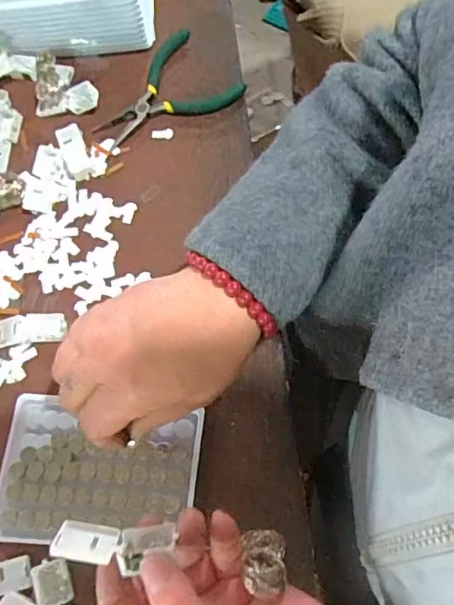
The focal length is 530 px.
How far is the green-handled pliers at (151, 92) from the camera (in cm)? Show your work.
Edges: (190, 33), (94, 133)
Real span across the line of sight ≈ 11.6 cm
Span in pixels = √((190 - 94)² + (133 - 33)²) = 139 px
Distance from the camera = focal length · real span / span in pixels = 530 · 11.6 / 139 = 44.2 cm
